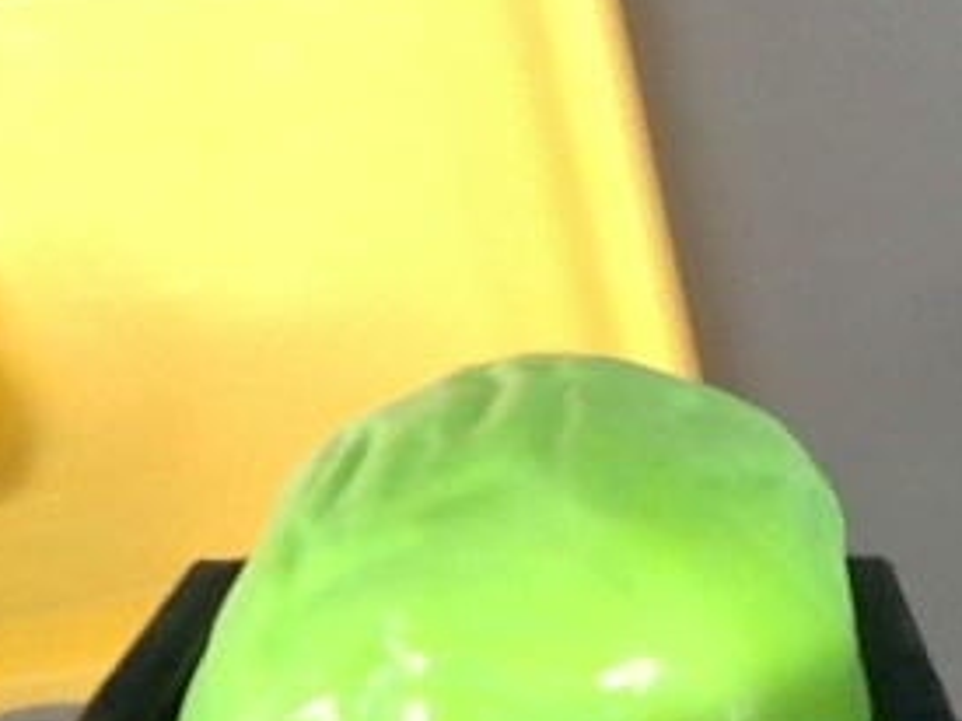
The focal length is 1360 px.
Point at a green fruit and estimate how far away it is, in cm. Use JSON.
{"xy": [512, 659], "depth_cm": 11.3}
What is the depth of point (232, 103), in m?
0.43
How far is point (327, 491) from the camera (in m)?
0.14
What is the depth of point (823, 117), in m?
0.43
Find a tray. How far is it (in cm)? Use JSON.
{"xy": [141, 120], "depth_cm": 43.3}
